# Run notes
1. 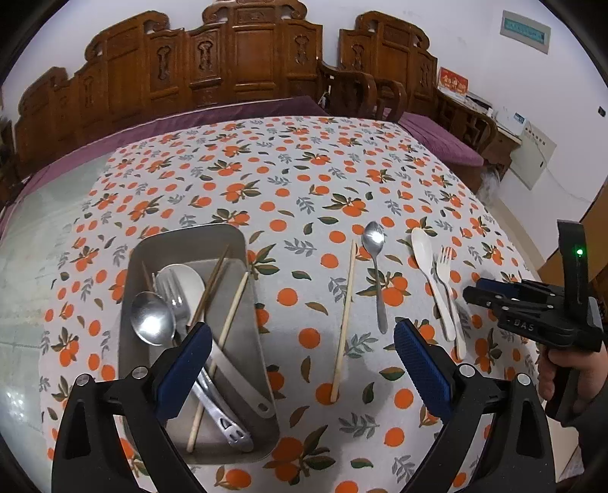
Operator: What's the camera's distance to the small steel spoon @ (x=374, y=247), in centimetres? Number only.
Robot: 28.0
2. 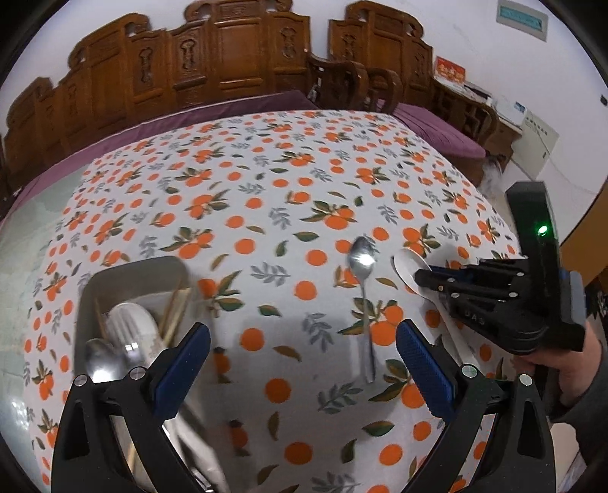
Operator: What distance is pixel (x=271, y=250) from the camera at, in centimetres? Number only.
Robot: 24.7
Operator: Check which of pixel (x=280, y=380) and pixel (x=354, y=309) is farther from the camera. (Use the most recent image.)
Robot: pixel (x=354, y=309)
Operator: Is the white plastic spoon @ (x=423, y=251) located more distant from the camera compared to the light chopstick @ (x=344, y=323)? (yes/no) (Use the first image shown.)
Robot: yes
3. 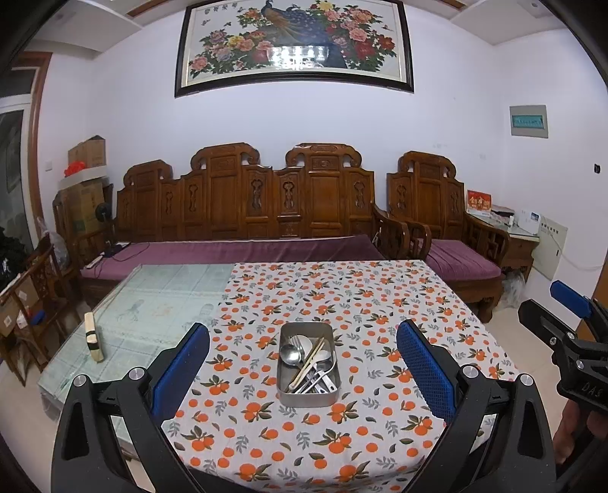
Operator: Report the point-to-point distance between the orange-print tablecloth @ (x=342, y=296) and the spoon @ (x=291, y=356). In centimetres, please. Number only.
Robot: 32.9
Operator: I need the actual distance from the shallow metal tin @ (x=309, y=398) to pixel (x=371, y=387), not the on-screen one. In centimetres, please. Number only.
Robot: 14.7
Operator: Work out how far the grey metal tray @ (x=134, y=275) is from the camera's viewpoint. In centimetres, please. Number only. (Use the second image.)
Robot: 16.9
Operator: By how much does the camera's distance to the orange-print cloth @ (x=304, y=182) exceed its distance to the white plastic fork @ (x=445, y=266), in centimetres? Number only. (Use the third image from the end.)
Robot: 7.9
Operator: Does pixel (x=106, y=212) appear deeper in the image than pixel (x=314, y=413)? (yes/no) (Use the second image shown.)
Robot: yes
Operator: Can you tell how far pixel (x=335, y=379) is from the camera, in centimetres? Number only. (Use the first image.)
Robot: 19.2
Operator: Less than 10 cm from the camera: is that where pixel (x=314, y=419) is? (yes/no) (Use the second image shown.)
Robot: no
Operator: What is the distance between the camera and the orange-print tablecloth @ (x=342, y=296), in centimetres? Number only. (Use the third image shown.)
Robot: 75.4
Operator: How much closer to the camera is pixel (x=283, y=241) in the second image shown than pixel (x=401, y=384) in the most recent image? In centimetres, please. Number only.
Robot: 17.4
